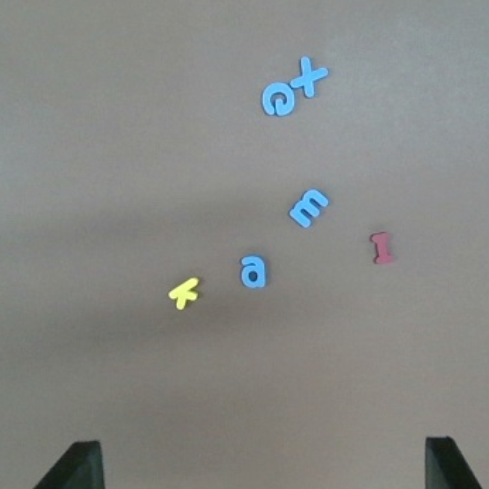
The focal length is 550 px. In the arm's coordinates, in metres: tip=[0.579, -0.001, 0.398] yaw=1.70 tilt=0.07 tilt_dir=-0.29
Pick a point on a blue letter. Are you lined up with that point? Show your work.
Blue letter: at (313, 197)
Spot straight below the gripper: (297, 237)
Offset right in the picture ≈ 0.017 m
Offset up in the picture ≈ 0.042 m
Picture right, in the arm's axes = (cos(yaw), sin(yaw)) = (cos(1.70), sin(1.70)) = (-0.129, 0.992)
Picture up, in the arm's axes = (-sin(yaw), cos(yaw)) = (-0.992, -0.129)
Move = offset right × picture right + offset up × picture up = 0.017 × (-0.129, 0.992) + 0.042 × (-0.992, -0.129) = (-0.044, 0.011) m
Target = tip + move = (0.579, -0.001) + (-0.044, 0.011) = (0.535, 0.010) m
Distance to move = √((-0.044)² + 0.011²) = 0.045 m
Lined up (within 0.02 m)? 0.045 ≥ 0.02, so no
